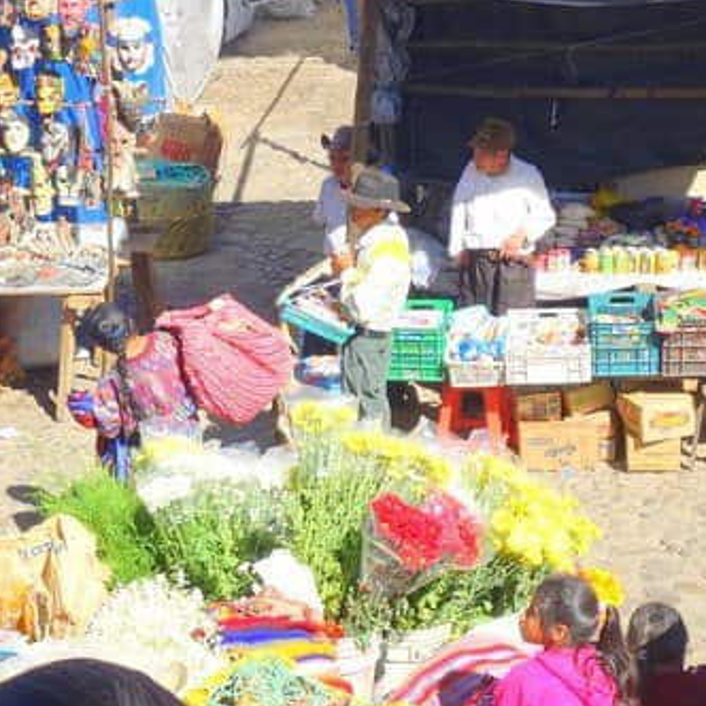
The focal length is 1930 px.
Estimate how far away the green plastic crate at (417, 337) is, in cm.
853.9
